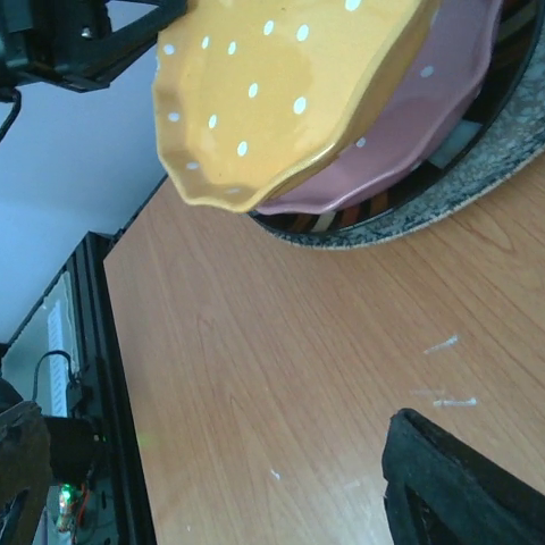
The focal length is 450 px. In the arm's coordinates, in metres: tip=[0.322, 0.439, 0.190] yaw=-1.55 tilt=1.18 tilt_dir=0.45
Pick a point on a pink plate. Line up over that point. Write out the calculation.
Pink plate: pixel (437, 90)
Going straight down, the gripper lands at: (494, 472)
Gap right in the image ≈ 0.040 m (as if seen from straight overhead; perspective puts the point's pixel left of the landing spot)
Gap up in the image ≈ 0.179 m
Image right, in the arm's axes = (cos(yaw), sin(yaw)) = (cos(-1.55), sin(-1.55)) = (0.021, -1.000)
Image up, in the arm's axes = (-sin(yaw), cos(yaw)) = (1.000, 0.021)
Move = gap right * image right + gap up * image up = 0.040 * (0.021, -1.000) + 0.179 * (1.000, 0.021) = (0.180, -0.036) m
New position = tip + move = (0.322, 0.439) + (0.180, -0.036) = (0.502, 0.403) m
Length of the move = sqrt(0.180^2 + (-0.036)^2) = 0.184 m
Lined up to begin with (within 0.02 m)? 0.184 >= 0.02, so no
